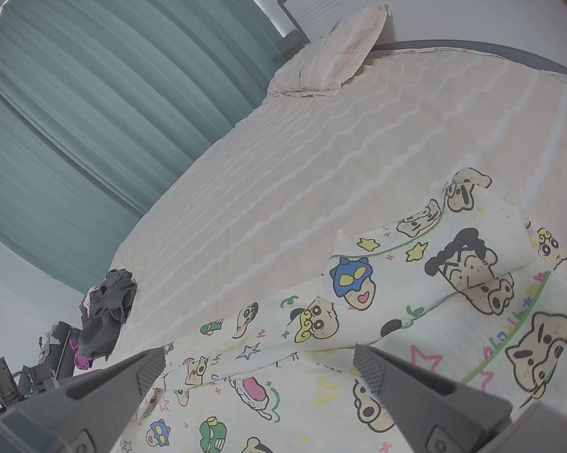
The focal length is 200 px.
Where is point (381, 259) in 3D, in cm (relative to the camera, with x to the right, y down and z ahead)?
(8.8, 2.8, 17.1)

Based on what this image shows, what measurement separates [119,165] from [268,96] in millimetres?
1214

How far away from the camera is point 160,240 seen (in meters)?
0.64

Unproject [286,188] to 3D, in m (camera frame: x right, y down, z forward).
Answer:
(0.006, -0.068, 0.362)

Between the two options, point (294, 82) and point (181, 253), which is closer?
point (181, 253)

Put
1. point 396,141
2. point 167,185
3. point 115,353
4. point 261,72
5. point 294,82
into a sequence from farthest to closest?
point 167,185
point 261,72
point 294,82
point 115,353
point 396,141

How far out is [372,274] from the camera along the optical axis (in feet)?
0.53

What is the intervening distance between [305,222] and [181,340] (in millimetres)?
259

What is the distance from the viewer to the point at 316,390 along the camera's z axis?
12.7 cm

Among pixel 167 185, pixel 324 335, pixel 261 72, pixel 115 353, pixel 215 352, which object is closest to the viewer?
pixel 324 335

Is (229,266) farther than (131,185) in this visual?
No

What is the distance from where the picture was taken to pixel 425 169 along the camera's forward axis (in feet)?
0.73

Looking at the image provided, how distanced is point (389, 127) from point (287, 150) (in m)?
0.23

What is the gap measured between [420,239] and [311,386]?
6.14 inches

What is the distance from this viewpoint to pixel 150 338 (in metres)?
0.31

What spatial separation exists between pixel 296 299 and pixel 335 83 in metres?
0.64

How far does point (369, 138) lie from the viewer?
0.32m

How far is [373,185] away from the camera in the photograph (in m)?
0.26

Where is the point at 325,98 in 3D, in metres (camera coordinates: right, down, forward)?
(0.131, -0.380, 0.552)

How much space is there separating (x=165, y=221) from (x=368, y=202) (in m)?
0.79

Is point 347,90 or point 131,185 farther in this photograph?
point 131,185

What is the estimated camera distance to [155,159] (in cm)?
132.2

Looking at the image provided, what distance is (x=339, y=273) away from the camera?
7.01 inches
